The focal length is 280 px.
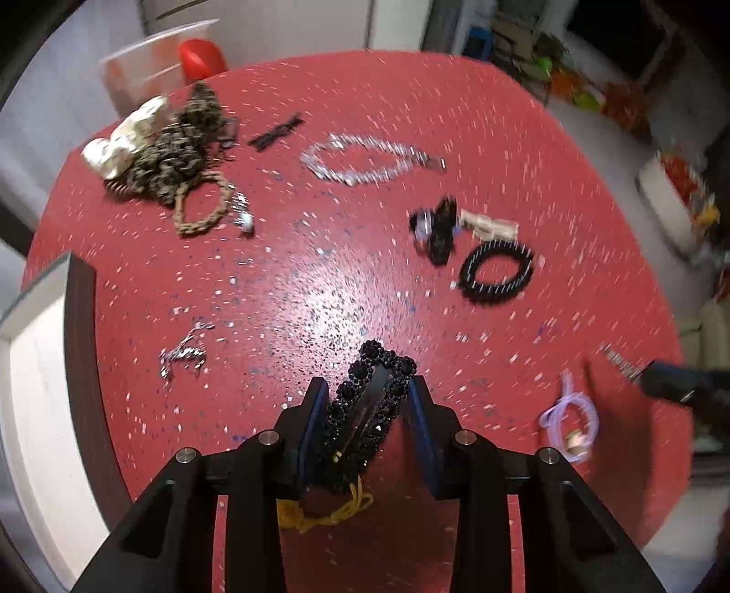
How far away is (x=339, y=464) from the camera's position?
10.9cm

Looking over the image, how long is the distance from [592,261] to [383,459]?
248 mm

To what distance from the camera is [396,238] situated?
181 mm

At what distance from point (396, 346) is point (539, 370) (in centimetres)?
10.2

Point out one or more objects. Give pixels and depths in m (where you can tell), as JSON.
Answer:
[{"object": "yellow thread", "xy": [331, 522]}, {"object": "black clip", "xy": [374, 402], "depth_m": 0.120}]

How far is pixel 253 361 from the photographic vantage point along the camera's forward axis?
14.8 cm

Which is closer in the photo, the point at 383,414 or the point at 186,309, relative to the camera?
the point at 383,414

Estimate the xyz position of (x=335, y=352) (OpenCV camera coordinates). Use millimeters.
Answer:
(-18, 22, 155)

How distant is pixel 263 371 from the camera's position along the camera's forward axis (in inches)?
5.80

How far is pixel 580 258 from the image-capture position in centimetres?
19.8

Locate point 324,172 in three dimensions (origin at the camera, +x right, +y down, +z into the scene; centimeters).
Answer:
(-3.3, -10.5, 19.4)

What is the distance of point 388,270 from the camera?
6.82 inches

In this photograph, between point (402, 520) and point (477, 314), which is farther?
point (477, 314)

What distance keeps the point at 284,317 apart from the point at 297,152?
14.1 centimetres

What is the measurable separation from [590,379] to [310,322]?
21.2cm

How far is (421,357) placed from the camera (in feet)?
0.52

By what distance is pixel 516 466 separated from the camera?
0.218ft

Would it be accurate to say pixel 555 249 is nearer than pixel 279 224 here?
No
